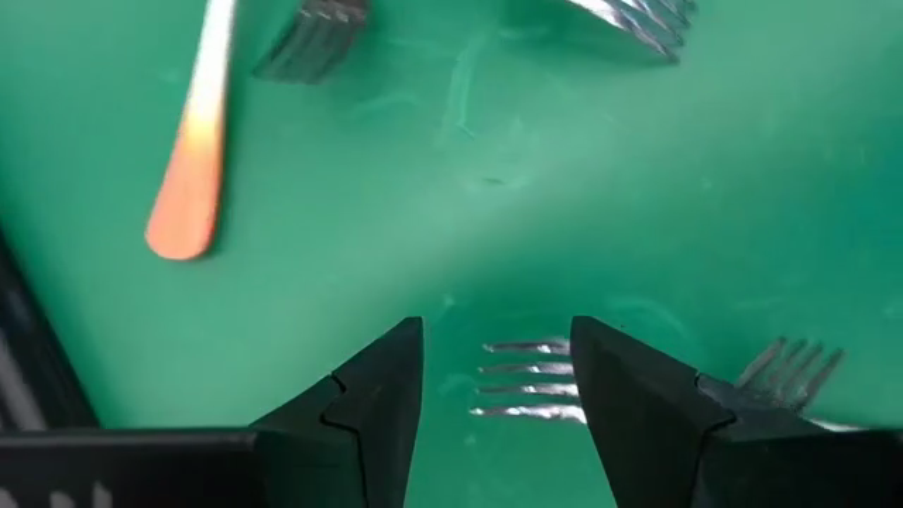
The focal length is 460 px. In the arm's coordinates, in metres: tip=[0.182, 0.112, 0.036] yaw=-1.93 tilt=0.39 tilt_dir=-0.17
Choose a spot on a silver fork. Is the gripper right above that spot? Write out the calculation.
Silver fork: at (785, 376)
Spot straight below the gripper: (496, 319)
Gap right in the image ≈ 0.093 m
Gap up in the image ≈ -0.018 m
Image right, in the arm's axes = (cos(yaw), sin(yaw)) = (cos(-1.93), sin(-1.93)) = (-0.352, -0.936)
Image up, in the arm's axes = (-sin(yaw), cos(yaw)) = (0.936, -0.352)
Move = gap right × image right + gap up × image up = 0.093 × (-0.352, -0.936) + (-0.018) × (0.936, -0.352) = (-0.050, -0.081) m
Goal = tip + move = (0.182, 0.112) + (-0.050, -0.081) = (0.132, 0.031) m
Distance to move = √((-0.050)² + (-0.081)²) = 0.095 m
Lined up (within 0.02 m)? 0.095 ≥ 0.02, so no
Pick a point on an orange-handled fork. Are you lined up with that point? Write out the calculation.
Orange-handled fork: at (184, 216)
Spot straight below the gripper: (496, 319)
Gap right in the image ≈ -0.111 m
Gap up in the image ≈ 0.035 m
Image right, in the arm's axes = (cos(yaw), sin(yaw)) = (cos(-1.93), sin(-1.93)) = (-0.352, -0.936)
Image up, in the arm's axes = (-sin(yaw), cos(yaw)) = (0.936, -0.352)
Move = gap right × image right + gap up × image up = -0.111 × (-0.352, -0.936) + 0.035 × (0.936, -0.352) = (0.072, 0.092) m
Goal = tip + move = (0.182, 0.112) + (0.072, 0.092) = (0.254, 0.204) m
Distance to move = √(0.072² + 0.092²) = 0.117 m
Lined up (within 0.02 m)? 0.117 ≥ 0.02, so no
